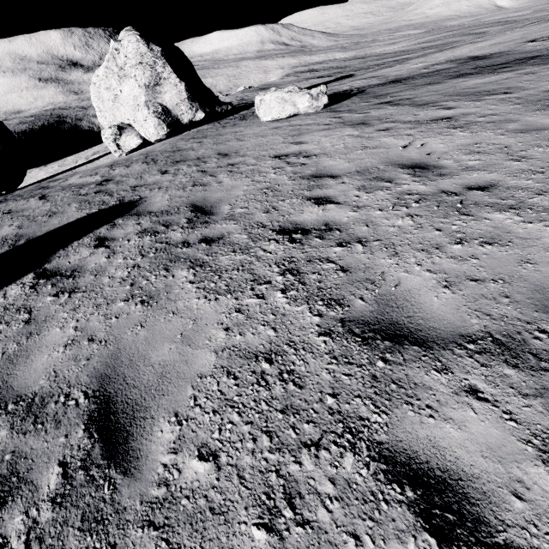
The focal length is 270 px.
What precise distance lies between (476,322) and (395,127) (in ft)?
21.8

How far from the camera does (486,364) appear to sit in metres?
2.05

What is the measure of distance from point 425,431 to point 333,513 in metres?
0.77

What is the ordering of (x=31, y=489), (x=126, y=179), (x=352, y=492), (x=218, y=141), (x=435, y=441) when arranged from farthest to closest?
(x=218, y=141)
(x=126, y=179)
(x=31, y=489)
(x=435, y=441)
(x=352, y=492)

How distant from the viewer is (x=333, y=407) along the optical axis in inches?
80.0

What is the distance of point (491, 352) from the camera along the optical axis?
6.94 ft

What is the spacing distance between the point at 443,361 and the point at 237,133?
11.8 meters

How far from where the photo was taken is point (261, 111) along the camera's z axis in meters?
12.4

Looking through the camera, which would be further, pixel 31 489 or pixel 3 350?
pixel 3 350

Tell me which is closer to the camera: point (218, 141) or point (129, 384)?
point (129, 384)

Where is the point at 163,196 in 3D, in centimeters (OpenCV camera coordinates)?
(-268, -187, 662)

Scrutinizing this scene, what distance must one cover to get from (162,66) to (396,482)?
20.8 m

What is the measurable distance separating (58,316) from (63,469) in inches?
84.5

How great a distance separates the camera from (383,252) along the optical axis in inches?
130

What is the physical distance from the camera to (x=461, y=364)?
209 cm

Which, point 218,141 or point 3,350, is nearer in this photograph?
point 3,350

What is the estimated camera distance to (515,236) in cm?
305

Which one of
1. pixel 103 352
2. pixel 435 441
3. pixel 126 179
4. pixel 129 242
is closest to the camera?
pixel 435 441

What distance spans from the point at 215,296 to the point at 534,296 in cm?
313

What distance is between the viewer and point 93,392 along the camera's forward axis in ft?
8.36

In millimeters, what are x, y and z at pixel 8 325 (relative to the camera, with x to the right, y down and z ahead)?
(-3510, 673, 3617)

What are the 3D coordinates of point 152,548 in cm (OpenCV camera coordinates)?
(-72, 161, 161)

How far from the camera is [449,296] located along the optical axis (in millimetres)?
2604
